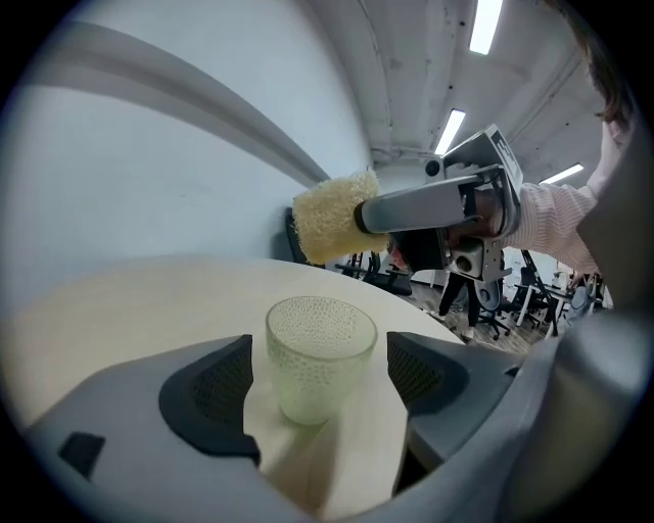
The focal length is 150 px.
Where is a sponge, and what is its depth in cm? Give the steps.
Position in the image: (328, 231)
Edge pixels: (331, 180), (346, 253)
Apparent size = √((346 - 331)² + (253 - 180)²) = 75 px
Actual size ≈ 6.0 cm
Distance from the camera = focal length × actual size / apparent size = 150 × 6.0 / 75 = 12.0 cm
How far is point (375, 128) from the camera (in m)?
2.195
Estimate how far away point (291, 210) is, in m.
1.177
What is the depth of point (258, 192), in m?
0.837
